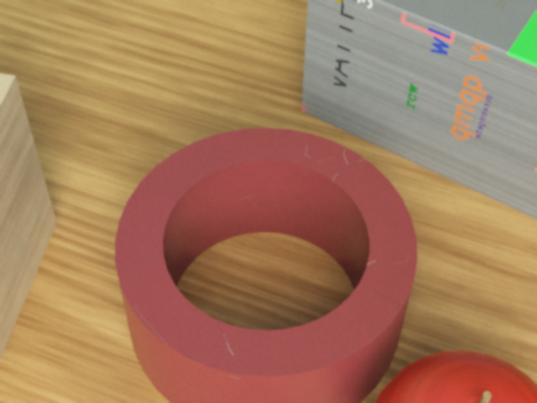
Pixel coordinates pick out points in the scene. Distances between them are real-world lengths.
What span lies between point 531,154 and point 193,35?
187mm

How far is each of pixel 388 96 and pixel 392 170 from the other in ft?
0.122

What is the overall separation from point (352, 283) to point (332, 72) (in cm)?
9.6

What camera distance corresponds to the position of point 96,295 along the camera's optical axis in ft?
1.270

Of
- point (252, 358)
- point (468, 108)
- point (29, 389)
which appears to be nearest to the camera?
point (252, 358)

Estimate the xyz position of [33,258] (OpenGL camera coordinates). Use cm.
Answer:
(-9.6, -2.3, -38.5)

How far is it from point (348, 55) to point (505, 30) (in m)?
0.070

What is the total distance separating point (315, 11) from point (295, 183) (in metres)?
0.077

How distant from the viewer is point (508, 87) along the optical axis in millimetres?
369

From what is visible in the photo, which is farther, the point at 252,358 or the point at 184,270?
the point at 184,270

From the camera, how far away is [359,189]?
36.1 cm

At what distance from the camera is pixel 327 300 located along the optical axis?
0.387 m

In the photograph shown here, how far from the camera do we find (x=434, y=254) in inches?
15.80

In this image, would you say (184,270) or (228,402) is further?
(184,270)

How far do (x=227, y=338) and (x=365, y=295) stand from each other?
5.1 centimetres

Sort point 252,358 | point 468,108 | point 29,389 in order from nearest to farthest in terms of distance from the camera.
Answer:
point 252,358, point 29,389, point 468,108

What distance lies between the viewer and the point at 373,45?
15.49 inches

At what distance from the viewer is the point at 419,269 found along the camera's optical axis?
0.397m

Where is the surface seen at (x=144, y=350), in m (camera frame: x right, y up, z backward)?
(-0.045, -0.054, -0.344)

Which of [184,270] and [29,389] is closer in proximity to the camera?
[29,389]

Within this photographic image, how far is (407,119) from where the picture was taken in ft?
1.357

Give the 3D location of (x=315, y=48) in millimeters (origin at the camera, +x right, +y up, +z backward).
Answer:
(20, 67, -414)

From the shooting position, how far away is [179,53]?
0.475 metres
